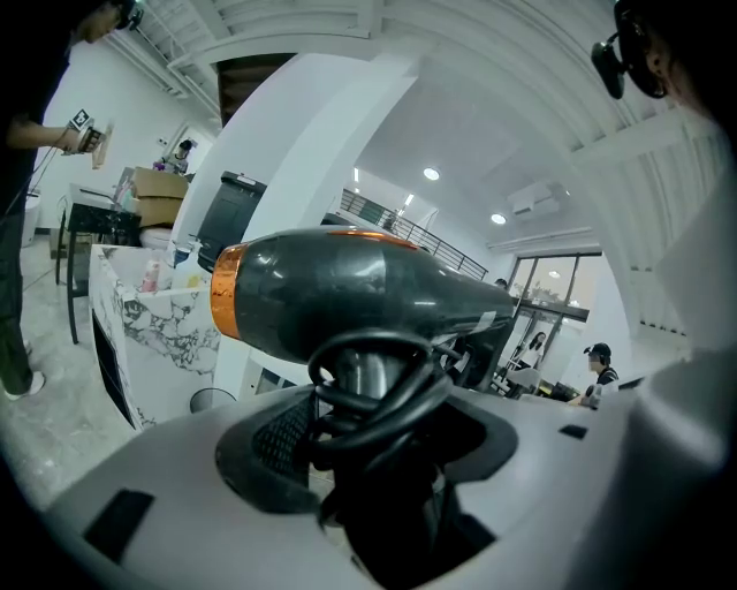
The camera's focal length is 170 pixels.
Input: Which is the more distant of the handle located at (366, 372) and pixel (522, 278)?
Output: pixel (522, 278)
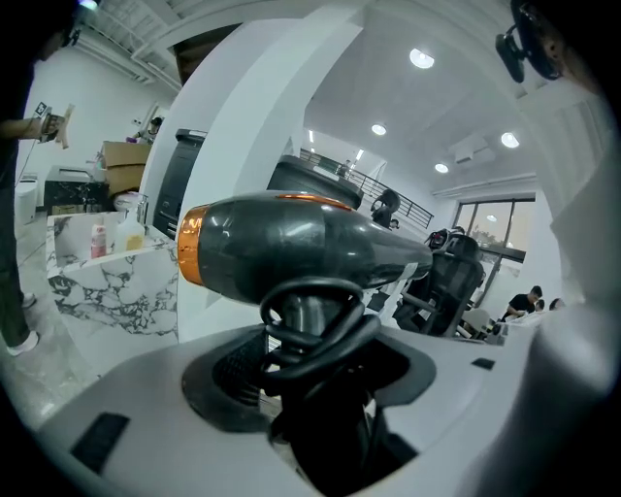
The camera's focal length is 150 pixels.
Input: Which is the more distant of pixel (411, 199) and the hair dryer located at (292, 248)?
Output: pixel (411, 199)
